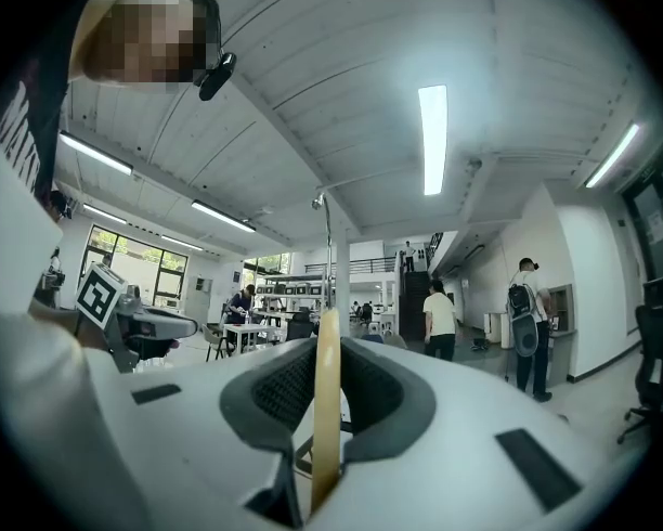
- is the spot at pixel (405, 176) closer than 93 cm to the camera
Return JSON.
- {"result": false}
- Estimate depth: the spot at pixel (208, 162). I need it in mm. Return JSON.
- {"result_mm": 1568}
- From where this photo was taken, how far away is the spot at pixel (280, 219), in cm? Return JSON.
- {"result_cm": 311.4}
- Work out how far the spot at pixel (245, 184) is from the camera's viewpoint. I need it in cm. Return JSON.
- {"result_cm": 207.6}
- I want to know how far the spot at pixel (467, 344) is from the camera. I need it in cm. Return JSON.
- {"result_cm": 288.8}
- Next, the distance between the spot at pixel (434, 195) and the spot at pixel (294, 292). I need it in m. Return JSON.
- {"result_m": 3.058}
